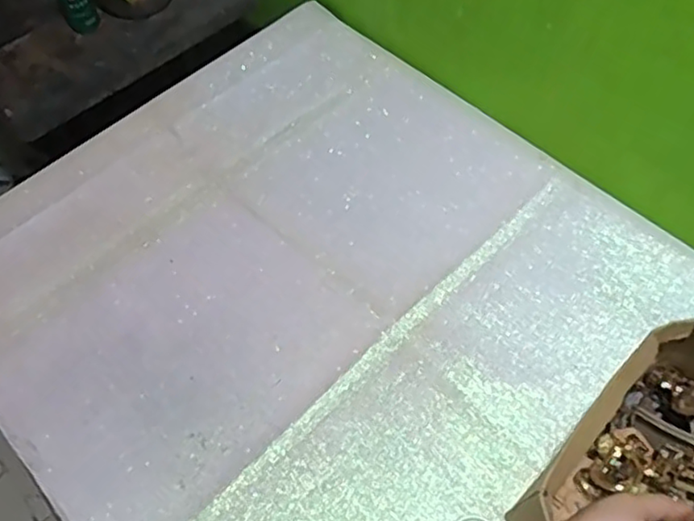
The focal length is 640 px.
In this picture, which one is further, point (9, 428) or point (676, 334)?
point (9, 428)

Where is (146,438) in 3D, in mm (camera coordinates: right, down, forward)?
(-181, 159, 578)

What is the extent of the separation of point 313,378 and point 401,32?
0.465 metres

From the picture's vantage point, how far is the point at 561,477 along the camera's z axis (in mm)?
452

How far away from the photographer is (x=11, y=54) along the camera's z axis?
2.830ft

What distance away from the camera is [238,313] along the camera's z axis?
2.121 ft

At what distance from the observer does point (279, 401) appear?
1.952 feet

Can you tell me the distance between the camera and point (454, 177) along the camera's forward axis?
2.392 ft

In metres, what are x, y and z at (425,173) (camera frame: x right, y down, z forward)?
(0.089, -0.099, 0.732)

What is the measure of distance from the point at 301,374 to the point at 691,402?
1.072ft

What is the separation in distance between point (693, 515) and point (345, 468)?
0.856 feet

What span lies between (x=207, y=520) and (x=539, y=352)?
33.2 centimetres

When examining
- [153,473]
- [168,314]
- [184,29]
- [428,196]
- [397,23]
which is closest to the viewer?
[153,473]

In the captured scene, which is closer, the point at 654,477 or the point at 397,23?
the point at 654,477

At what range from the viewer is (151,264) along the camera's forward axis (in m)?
0.674

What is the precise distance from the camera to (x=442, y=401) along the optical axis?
58.8 centimetres

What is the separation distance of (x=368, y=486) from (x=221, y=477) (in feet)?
0.419

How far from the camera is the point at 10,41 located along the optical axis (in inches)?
34.53

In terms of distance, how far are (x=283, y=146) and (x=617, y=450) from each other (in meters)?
0.468

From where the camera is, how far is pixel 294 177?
29.08 inches

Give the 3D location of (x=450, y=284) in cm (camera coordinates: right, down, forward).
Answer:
(10.3, 2.3, 64.7)

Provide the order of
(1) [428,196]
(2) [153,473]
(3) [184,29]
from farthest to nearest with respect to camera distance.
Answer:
(3) [184,29]
(1) [428,196]
(2) [153,473]
